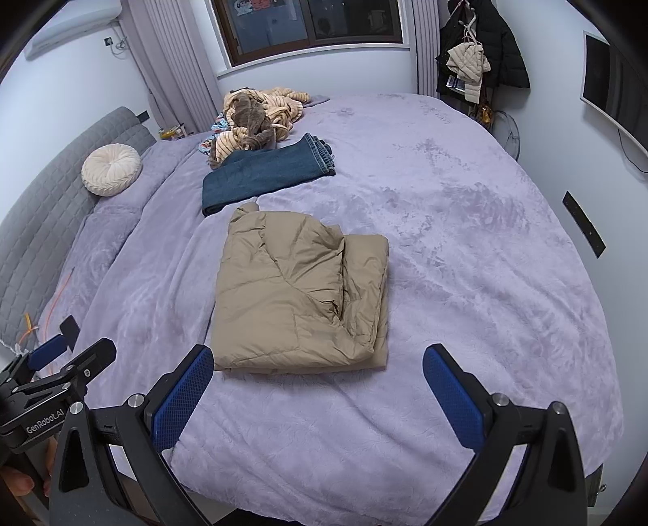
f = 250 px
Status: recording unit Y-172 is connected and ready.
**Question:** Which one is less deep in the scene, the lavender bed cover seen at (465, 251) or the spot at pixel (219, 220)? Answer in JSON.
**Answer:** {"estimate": "lavender bed cover seen at (465, 251)"}

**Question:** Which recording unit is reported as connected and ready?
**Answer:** The recording unit reported as connected and ready is Y-172.

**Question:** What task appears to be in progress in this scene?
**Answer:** Folding clothes on a bed.

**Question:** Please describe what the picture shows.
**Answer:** Black grippers with blue textured pads are positioned over a bed with a lavender cover, on which lie a folded tan padded garment, folded dark blue jeans, a heap of cream knitted fabric and a round cream cushion.

